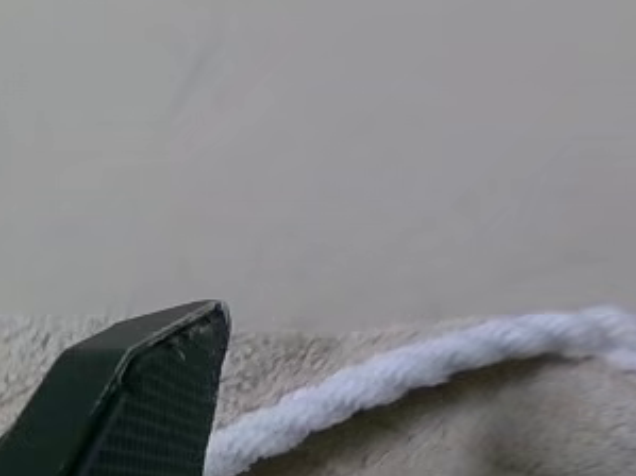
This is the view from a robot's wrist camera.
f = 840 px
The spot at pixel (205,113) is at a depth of twenty-three centimetres.
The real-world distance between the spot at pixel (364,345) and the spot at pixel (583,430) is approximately five centimetres.
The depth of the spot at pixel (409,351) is fifteen centimetres.
